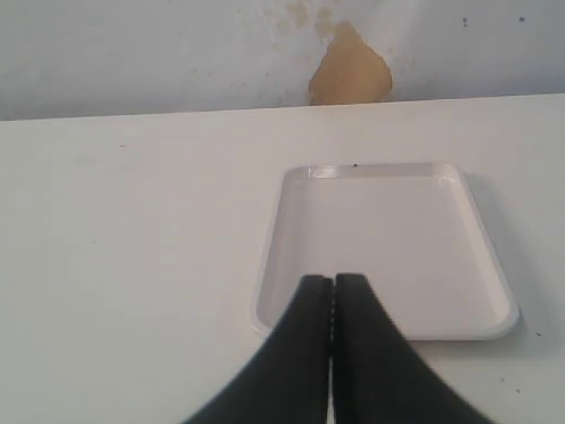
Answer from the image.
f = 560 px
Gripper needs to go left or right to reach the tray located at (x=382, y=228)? right
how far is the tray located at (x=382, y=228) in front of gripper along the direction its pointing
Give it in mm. 321 millimetres
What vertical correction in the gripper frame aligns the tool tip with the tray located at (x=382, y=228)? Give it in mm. 151 millimetres down
